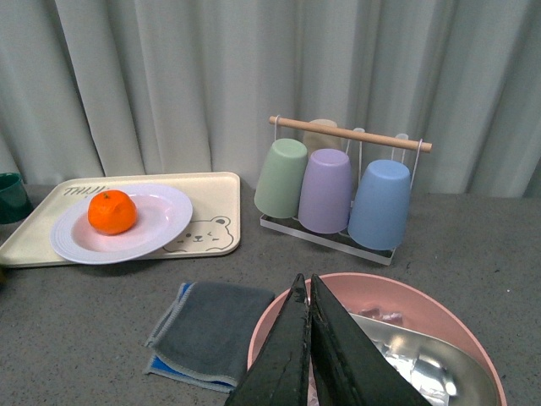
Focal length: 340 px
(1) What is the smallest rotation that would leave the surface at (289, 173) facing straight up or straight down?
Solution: approx. 86°
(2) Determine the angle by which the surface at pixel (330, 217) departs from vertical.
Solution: approx. 3°
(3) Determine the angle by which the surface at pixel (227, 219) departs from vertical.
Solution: approx. 88°
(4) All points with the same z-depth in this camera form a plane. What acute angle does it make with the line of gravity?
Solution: approx. 31°
